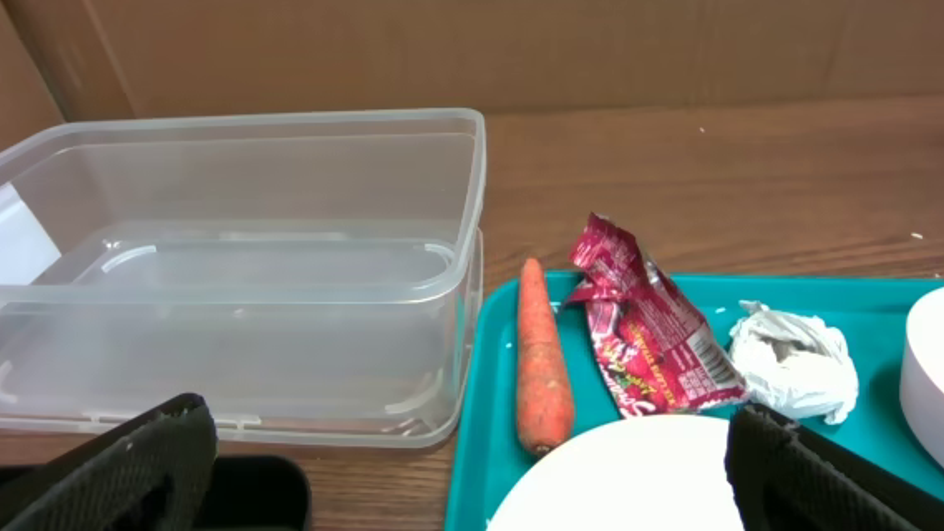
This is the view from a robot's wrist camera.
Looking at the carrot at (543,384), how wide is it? about 0.023 meters
